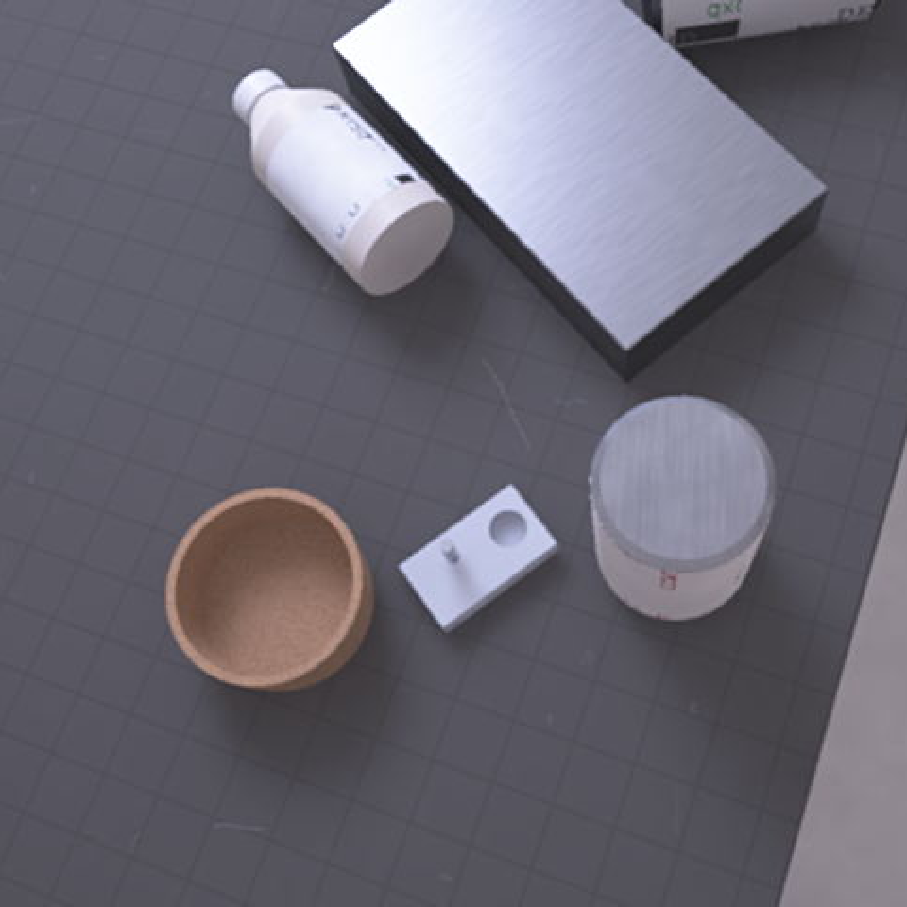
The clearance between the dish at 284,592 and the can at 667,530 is 10.9 cm.
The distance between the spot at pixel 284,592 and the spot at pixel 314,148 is 22.4 cm.
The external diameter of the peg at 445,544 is 0.7 cm.
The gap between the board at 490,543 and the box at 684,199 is 8.1 cm.
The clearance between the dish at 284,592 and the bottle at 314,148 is 11.5 cm.
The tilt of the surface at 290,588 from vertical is 90°.
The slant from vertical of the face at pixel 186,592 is 3°.
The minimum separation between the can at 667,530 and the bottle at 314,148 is 16.4 cm.
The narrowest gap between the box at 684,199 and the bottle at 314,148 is 1.2 cm.
